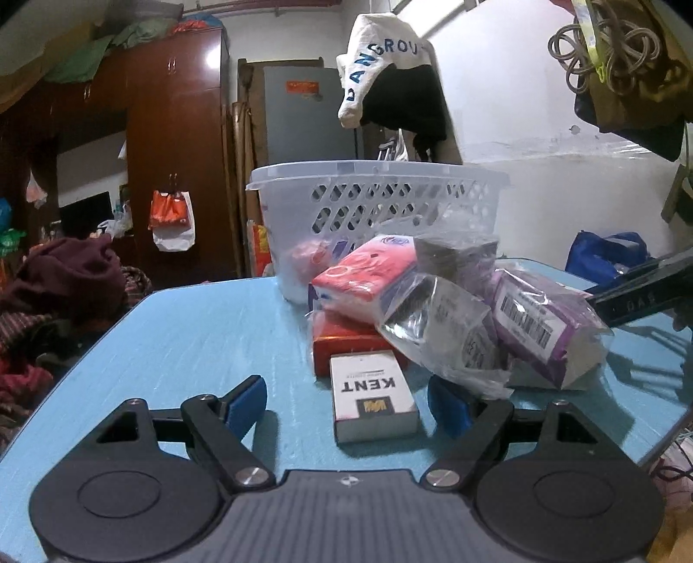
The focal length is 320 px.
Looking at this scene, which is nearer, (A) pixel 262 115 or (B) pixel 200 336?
(B) pixel 200 336

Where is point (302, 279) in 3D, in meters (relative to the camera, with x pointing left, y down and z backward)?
(0.042, -0.026, -0.297)

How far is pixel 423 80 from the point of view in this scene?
1148 millimetres

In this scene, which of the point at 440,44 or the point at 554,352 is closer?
the point at 554,352

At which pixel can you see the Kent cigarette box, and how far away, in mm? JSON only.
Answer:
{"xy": [372, 398], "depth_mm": 138}

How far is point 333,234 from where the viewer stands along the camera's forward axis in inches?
11.11

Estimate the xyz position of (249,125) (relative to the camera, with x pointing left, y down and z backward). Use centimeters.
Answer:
(82.3, -154.2, -232.4)

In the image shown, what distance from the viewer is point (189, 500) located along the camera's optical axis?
1.95 inches

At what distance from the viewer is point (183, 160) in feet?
6.325

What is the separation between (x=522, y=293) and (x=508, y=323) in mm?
18

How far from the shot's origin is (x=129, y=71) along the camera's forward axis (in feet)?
4.989

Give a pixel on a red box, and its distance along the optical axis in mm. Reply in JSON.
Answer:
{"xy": [346, 346], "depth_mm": 178}

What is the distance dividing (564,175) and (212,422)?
0.987m

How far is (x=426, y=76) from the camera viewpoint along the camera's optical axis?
1.149 metres

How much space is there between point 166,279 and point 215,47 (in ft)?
6.007

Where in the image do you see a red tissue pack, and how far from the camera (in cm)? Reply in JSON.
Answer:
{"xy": [368, 272], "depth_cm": 19.5}

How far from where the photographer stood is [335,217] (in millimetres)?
276

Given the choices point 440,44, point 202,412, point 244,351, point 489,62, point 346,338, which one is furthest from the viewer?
point 440,44

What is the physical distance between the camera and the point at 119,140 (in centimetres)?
207.2

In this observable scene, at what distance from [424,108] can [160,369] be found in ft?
4.568
